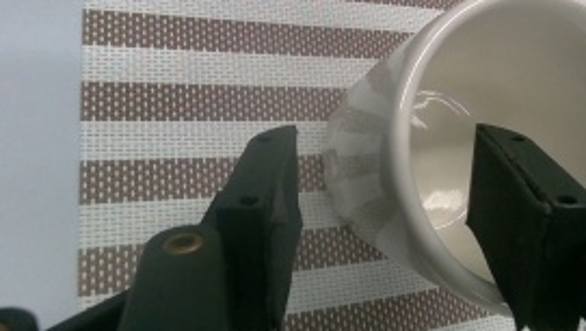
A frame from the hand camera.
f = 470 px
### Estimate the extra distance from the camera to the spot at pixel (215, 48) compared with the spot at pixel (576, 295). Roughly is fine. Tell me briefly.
My estimate is 82 mm.

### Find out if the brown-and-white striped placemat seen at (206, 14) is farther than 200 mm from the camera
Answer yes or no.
No.

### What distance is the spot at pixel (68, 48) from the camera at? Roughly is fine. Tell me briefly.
I'd say 136 mm.

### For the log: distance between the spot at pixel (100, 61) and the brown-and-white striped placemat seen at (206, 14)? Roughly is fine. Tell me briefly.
About 35 mm, straight-line.

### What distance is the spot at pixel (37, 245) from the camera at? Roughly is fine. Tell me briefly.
Roughly 123 mm from the viewpoint.

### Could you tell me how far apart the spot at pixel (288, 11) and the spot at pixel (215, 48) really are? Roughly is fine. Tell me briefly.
Around 29 mm.

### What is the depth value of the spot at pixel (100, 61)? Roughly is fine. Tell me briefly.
Roughly 137 mm from the viewpoint.

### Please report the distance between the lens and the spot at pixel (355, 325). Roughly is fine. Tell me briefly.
The depth is 138 mm.

